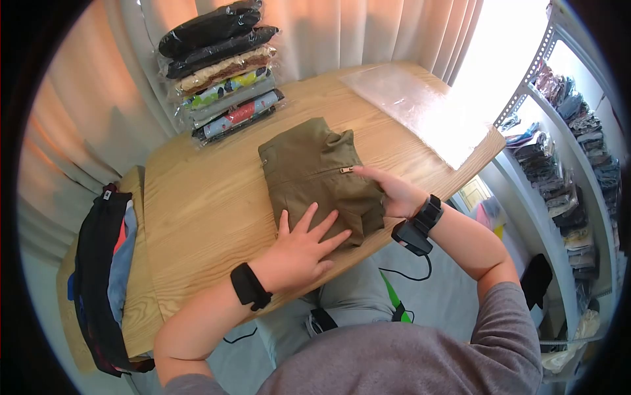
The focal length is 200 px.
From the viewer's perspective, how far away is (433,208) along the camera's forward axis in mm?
283

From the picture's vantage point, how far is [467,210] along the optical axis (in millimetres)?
1058

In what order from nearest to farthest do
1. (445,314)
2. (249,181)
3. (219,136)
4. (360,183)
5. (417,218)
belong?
(417,218) < (360,183) < (249,181) < (219,136) < (445,314)

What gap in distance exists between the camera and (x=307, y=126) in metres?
0.40

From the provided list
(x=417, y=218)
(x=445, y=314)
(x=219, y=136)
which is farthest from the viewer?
(x=445, y=314)

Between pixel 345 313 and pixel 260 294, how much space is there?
10.58 inches

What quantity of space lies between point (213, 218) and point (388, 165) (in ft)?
1.30

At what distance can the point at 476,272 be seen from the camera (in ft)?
0.85

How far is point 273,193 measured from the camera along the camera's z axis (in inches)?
14.41

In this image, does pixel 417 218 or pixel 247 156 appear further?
pixel 247 156

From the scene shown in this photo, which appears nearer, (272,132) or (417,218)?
(417,218)

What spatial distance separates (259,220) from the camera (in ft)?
1.23

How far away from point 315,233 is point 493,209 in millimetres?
1323

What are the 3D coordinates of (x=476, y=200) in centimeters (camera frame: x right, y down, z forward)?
(101.1, -3.6, 108.9)

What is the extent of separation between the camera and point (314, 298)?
56.1 centimetres

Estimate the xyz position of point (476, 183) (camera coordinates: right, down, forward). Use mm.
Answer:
(1059, -155, 1130)

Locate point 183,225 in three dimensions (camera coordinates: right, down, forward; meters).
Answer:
(-0.318, 0.046, 0.366)

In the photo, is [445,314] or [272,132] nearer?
[272,132]

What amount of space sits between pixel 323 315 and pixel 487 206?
1259 mm

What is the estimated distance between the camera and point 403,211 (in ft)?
1.04

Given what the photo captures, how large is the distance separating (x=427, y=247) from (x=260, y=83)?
505 mm

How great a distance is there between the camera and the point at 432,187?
411 millimetres

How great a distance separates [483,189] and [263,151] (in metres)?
1.45
